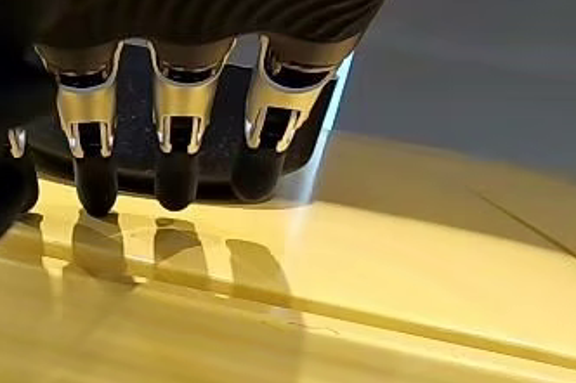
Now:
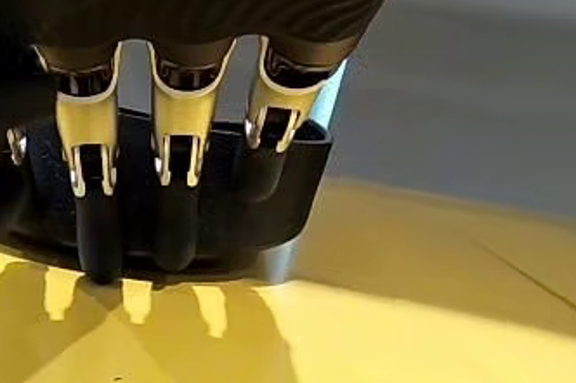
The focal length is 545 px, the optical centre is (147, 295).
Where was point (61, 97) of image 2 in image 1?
on the gripper
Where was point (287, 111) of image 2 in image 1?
on the gripper
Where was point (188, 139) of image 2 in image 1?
on the gripper
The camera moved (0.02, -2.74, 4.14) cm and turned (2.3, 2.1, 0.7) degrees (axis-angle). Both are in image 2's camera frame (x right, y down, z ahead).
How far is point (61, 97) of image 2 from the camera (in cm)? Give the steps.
Same point in image 1: it moves with the camera, so can't triangulate
Estimated depth ≈ 13.4 cm
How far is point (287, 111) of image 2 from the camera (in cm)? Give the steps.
Same point in image 1: it moves with the camera, so can't triangulate
Estimated depth ≈ 13.8 cm
